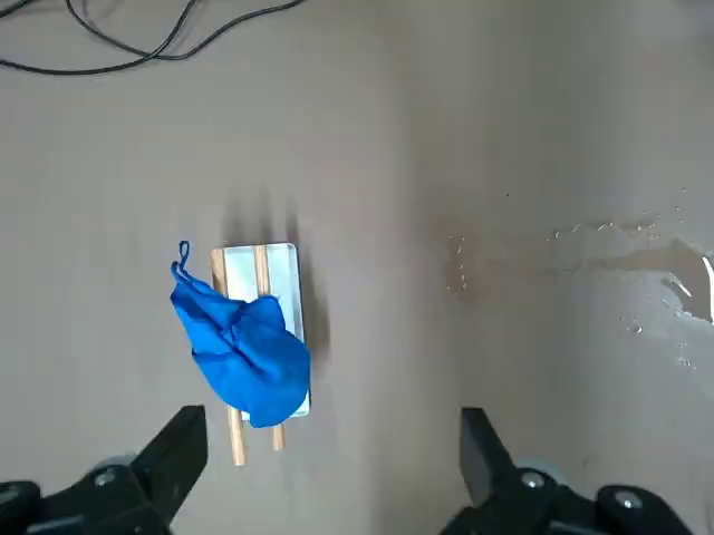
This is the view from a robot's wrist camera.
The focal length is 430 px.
1. Which of these is closer to the viewer: the spot at pixel (165,427) or the spot at pixel (460,115)?
The spot at pixel (165,427) is in front.
2. Which of these is closer to the viewer: the spot at pixel (322,227) or the spot at pixel (520,478)?
The spot at pixel (520,478) is in front.
3. Estimate the distance between the camera and the spot at pixel (250,518).
I'd say 61.4 cm.
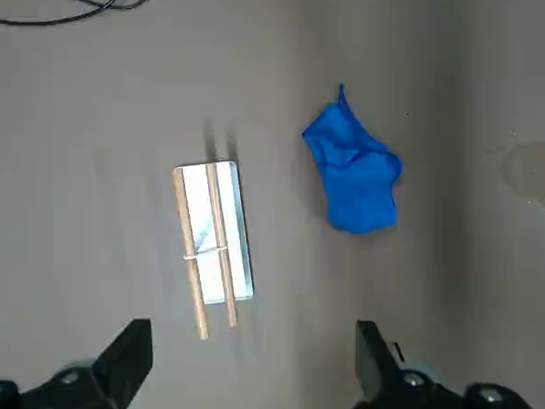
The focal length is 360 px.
4. Which of these is closer to the viewer: the spot at pixel (89,392) or the spot at pixel (209,342)?
The spot at pixel (89,392) is in front.
5. Estimate the distance between the camera and the spot at pixel (458,176).
I'd say 59.9 cm.
